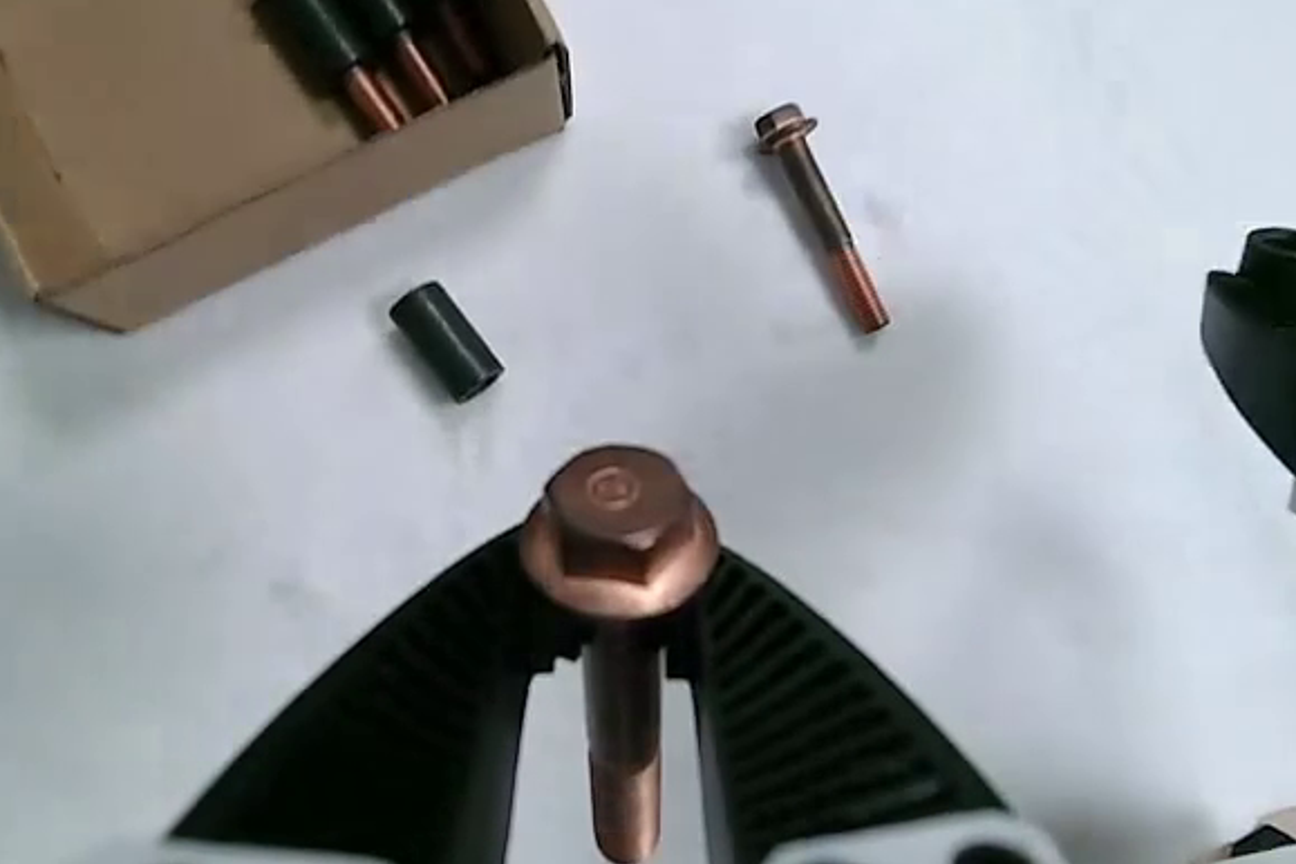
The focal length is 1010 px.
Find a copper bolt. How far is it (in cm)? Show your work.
Location: (784, 128)
Edge pixels: (775, 111), (889, 322)
Apparent size = sqrt((889 - 775)^2 + (322 - 111)^2) = 240 px
True size ≈ 6.9 cm
Distance from the camera = focal length * true size / apparent size = 1010 * 6.9 / 240 = 29.0 cm
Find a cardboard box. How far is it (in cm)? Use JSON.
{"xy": [153, 157], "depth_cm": 29.2}
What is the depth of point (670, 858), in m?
0.284
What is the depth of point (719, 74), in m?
0.304
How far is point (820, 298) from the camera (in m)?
0.299
